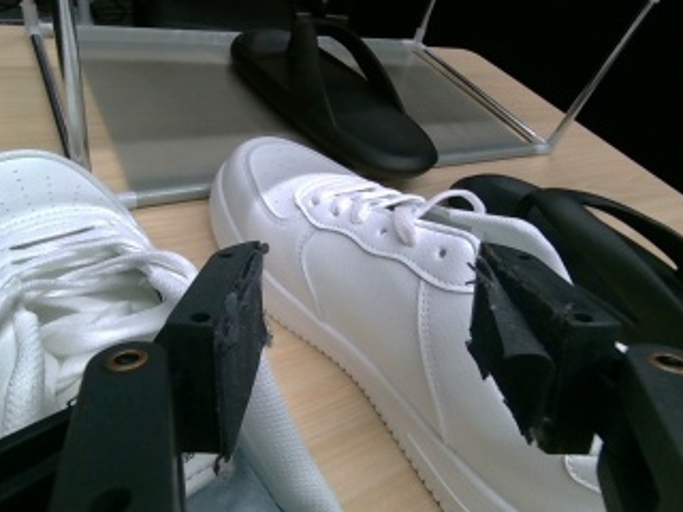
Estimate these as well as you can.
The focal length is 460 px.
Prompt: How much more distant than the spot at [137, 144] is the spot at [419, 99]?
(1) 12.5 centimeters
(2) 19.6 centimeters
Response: 2

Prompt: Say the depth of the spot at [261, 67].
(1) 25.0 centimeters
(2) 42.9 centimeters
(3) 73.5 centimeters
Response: 2

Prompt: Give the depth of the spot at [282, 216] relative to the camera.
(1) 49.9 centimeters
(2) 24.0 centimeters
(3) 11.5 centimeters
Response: 2

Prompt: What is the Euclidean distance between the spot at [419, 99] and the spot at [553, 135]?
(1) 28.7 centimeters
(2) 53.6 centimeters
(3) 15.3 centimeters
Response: 3

